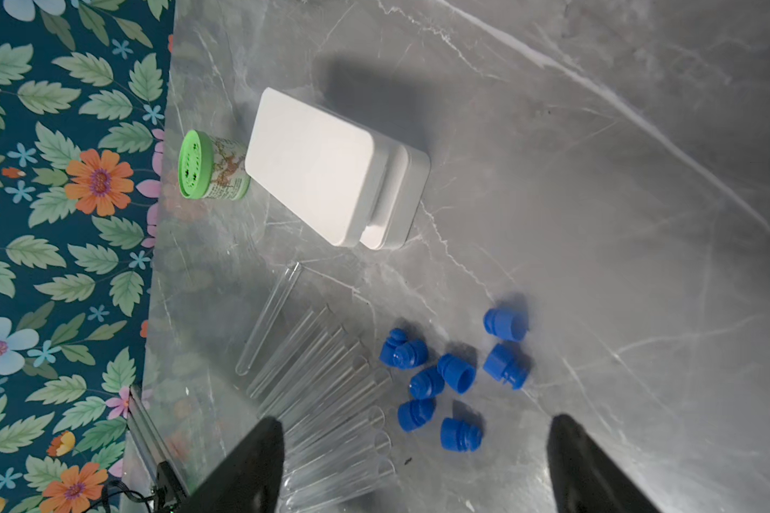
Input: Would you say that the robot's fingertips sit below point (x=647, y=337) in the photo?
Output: yes
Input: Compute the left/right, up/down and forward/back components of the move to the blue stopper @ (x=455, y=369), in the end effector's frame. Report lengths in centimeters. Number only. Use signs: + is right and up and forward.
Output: [2.7, -6.8, 8.8]
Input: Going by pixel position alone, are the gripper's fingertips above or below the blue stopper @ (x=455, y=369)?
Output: below
